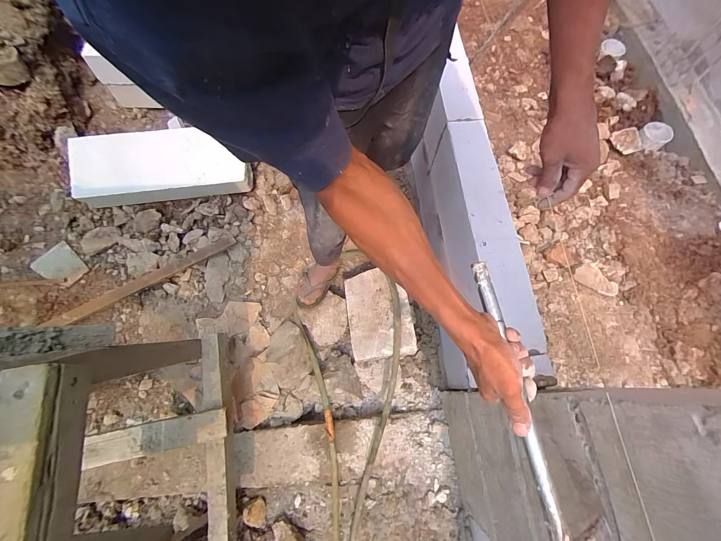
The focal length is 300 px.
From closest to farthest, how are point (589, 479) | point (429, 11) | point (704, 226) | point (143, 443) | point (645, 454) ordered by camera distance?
point (645, 454)
point (589, 479)
point (429, 11)
point (143, 443)
point (704, 226)

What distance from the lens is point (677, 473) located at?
26.8 cm

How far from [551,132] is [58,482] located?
2.100ft

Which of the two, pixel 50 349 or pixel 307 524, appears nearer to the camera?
pixel 50 349

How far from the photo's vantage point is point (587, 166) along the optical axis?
1.186 feet

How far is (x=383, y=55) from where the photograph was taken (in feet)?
1.402

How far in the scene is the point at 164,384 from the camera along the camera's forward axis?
0.912 metres

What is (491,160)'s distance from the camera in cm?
74.6

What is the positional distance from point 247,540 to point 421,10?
117.6 cm

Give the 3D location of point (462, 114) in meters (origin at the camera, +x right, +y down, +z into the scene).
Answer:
(0.269, -0.411, 0.800)

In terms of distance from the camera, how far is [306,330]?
0.955 metres

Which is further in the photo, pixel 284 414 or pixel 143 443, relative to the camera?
pixel 284 414

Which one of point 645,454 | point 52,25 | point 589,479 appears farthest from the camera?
point 52,25

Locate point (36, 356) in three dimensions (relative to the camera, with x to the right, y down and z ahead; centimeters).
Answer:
(-39.7, 10.6, 37.3)

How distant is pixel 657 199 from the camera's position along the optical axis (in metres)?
1.223

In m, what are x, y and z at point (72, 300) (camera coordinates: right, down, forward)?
(-0.863, 0.090, 0.912)

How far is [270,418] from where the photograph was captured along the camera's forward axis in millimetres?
922

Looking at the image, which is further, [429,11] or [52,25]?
[52,25]

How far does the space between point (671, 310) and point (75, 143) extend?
1991 millimetres

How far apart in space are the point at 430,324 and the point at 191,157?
953mm

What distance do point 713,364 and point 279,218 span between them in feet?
4.925

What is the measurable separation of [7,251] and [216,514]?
0.989 meters

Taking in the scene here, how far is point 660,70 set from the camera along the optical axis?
4.475 feet
